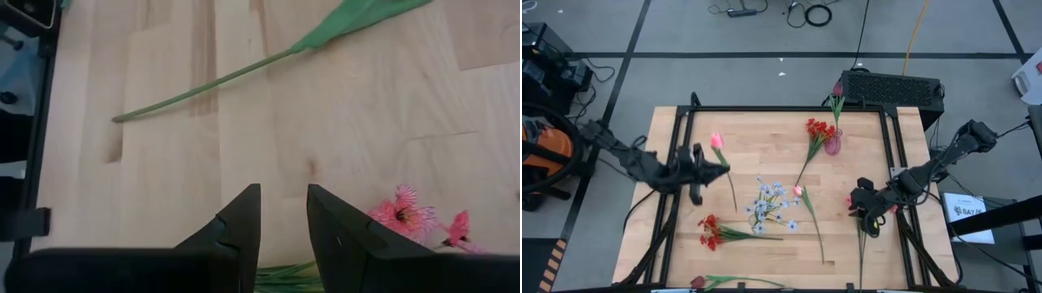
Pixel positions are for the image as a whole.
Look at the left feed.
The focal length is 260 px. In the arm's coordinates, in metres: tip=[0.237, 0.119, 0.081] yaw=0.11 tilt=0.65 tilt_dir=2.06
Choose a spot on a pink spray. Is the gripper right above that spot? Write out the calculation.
Pink spray: at (406, 216)
Going straight down, the gripper lands at: (308, 201)
Error right in the picture ~ 0.058 m
Error up in the picture ~ -0.009 m
Picture right, in the arm's axes = (cos(yaw), sin(yaw)) = (cos(0.11), sin(0.11)) = (0.994, 0.110)
Picture up, in the arm's axes = (-sin(yaw), cos(yaw)) = (-0.110, 0.994)
Move = error right * picture right + error up * picture up = 0.058 * (0.994, 0.110) + (-0.009) * (-0.110, 0.994) = (0.059, -0.003) m
New position = tip + move = (0.237, 0.119) + (0.059, -0.003) = (0.296, 0.116) m
Length of the move = sqrt(0.059**2 + (-0.003)**2) = 0.059 m
Lined up (within 0.02 m)? 0.059 >= 0.02, so no
